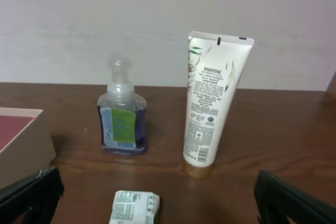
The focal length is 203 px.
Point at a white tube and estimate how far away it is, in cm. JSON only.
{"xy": [214, 100], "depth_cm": 25.2}
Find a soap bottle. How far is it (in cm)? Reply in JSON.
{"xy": [122, 118], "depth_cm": 31.2}
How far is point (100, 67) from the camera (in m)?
0.587
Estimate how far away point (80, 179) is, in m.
0.306
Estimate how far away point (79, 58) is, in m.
0.576
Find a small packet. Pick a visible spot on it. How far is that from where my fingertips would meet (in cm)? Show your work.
Where the fingertips would meet: at (154, 185), depth ≈ 9.5 cm
Small packet: at (136, 207), depth ≈ 23.9 cm
Forward = object depth - fingertip depth = 23.9 - 9.5 = 14.4 cm
Right of the fingertips ≈ -2.2 cm
Down from the fingertips ≈ 8.0 cm
Distance = sqrt(forward^2 + right^2 + down^2) = sqrt(14.4^2 + (-2.2)^2 + 8.0^2) = 16.6 cm
